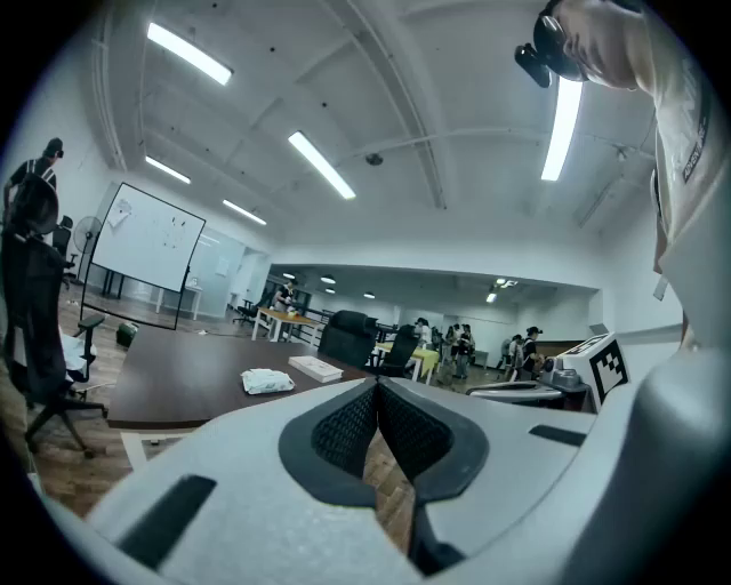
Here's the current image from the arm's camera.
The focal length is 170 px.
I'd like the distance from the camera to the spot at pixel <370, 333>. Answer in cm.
about 124.6 cm

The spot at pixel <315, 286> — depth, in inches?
about 239.0 in

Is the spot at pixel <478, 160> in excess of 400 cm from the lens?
no

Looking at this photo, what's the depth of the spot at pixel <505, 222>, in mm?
about 2326 mm

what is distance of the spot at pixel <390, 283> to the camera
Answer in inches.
about 212.2 in

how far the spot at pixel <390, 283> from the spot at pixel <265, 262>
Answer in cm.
about 414.8 cm

